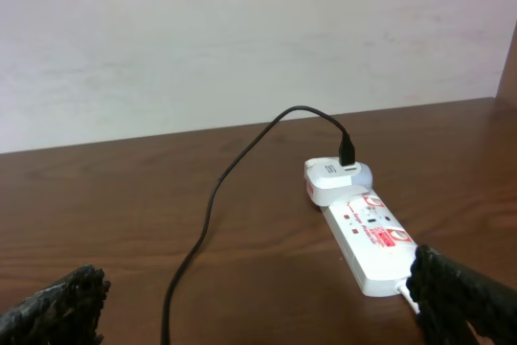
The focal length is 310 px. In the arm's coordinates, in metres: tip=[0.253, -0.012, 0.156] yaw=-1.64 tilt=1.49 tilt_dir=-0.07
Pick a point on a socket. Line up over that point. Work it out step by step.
Socket: at (369, 235)
Going straight down, the gripper lands: below the image
Gap right in the image ≈ 0.108 m
Gap up in the image ≈ 0.163 m
Image right, in the arm's axes = (cos(yaw), sin(yaw)) = (cos(-1.64), sin(-1.64)) = (-0.069, -0.998)
Image up, in the arm's axes = (-sin(yaw), cos(yaw)) = (0.998, -0.069)
Move = gap right × image right + gap up × image up = 0.108 × (-0.069, -0.998) + 0.163 × (0.998, -0.069) = (0.155, -0.119) m
Goal = tip + move = (0.253, -0.012) + (0.155, -0.119) = (0.408, -0.131) m
Distance to move = √(0.155² + (-0.119)²) = 0.195 m
Lined up before moving (within 0.02 m)? 0.195 ≥ 0.02, so no
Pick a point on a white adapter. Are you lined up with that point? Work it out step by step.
White adapter: at (336, 180)
Going straight down, the gripper lands: below the image
Gap right in the image ≈ 0.090 m
Gap up in the image ≈ 0.221 m
Image right, in the arm's axes = (cos(yaw), sin(yaw)) = (cos(-1.64), sin(-1.64)) = (-0.069, -0.998)
Image up, in the arm's axes = (-sin(yaw), cos(yaw)) = (0.998, -0.069)
Move = gap right × image right + gap up × image up = 0.090 × (-0.069, -0.998) + 0.221 × (0.998, -0.069) = (0.214, -0.105) m
Goal = tip + move = (0.253, -0.012) + (0.214, -0.105) = (0.467, -0.117) m
Distance to move = √(0.214² + (-0.105)²) = 0.238 m
Lined up (within 0.02 m)? 0.238 ≥ 0.02, so no
